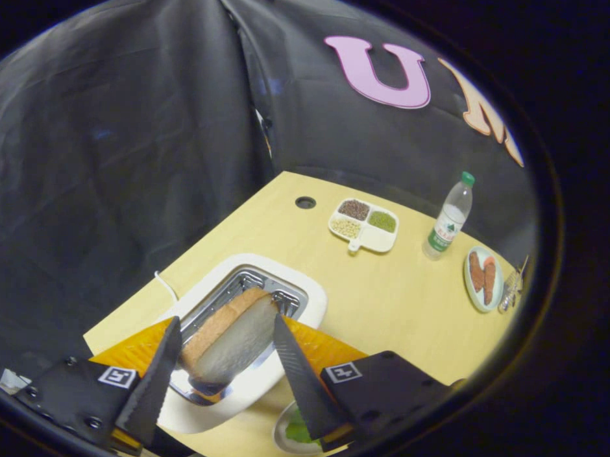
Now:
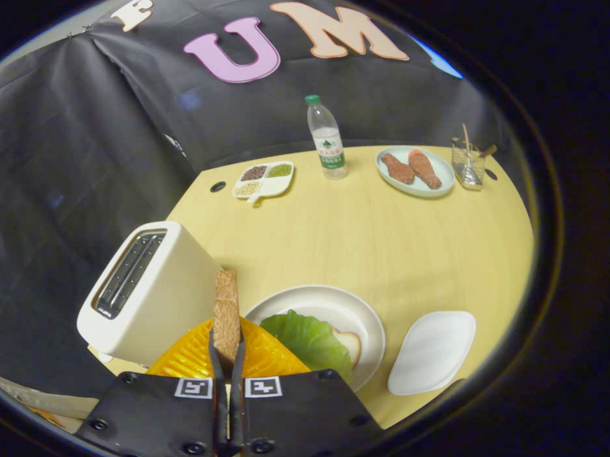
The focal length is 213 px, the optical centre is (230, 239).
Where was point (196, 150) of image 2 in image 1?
[289, 146]
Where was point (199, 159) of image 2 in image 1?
[287, 157]
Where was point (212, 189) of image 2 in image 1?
[297, 202]
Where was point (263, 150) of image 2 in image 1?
[356, 178]
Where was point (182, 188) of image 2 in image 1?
[253, 179]
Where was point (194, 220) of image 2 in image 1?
[272, 234]
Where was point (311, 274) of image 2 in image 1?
hidden
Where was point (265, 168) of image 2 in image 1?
[368, 210]
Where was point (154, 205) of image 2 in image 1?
[216, 183]
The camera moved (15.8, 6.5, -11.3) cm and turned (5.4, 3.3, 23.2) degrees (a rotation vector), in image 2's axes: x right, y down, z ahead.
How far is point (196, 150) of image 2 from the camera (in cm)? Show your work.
Match in image 1: (289, 146)
Lens distortion: too large to triangulate
Estimated depth ≈ 79.6 cm
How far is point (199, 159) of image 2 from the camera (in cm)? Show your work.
Match in image 1: (287, 157)
Lens distortion: too large to triangulate
Estimated depth ≈ 83.4 cm
